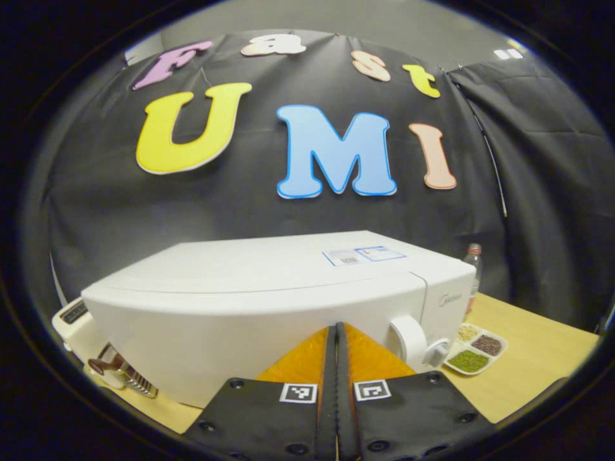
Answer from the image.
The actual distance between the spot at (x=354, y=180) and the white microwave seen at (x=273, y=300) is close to 0.499 m.
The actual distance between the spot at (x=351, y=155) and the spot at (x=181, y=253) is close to 0.511 m.
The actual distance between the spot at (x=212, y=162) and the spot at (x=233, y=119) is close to 0.153 m.
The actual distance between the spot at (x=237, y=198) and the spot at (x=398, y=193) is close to 0.469 m.
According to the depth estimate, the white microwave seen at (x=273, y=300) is 0.134 m from the camera.
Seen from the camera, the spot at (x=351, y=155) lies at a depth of 0.549 m.
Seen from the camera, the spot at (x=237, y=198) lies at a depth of 0.487 m.
